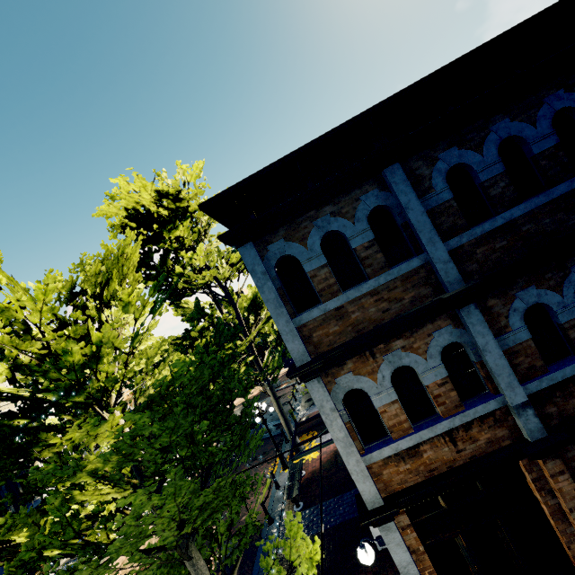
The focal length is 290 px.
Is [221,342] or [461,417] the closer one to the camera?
[461,417]

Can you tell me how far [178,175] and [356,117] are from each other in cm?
1076

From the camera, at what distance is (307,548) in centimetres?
514

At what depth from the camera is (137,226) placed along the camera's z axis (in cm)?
1449

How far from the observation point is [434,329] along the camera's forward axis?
5.19 m

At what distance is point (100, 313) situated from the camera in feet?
17.9

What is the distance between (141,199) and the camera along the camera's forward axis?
12188 mm

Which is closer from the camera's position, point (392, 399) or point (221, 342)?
point (392, 399)

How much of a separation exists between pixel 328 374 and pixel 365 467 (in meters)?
1.74

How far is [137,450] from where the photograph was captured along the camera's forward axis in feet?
13.9

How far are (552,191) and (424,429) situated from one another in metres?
4.66

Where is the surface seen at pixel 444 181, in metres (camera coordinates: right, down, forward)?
(2.82, -1.90, 5.17)

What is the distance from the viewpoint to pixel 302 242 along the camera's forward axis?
17.9 ft

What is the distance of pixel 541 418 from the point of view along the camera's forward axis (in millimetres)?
4988

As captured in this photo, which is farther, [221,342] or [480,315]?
[221,342]

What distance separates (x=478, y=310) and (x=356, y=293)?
208 centimetres

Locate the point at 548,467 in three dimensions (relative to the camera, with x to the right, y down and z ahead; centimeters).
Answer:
(438, 303, 483)

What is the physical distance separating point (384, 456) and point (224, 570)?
3903mm

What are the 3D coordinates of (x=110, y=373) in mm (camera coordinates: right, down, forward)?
(-2746, 1328, 4449)

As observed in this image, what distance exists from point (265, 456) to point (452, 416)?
15.0m

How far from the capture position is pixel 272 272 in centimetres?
550
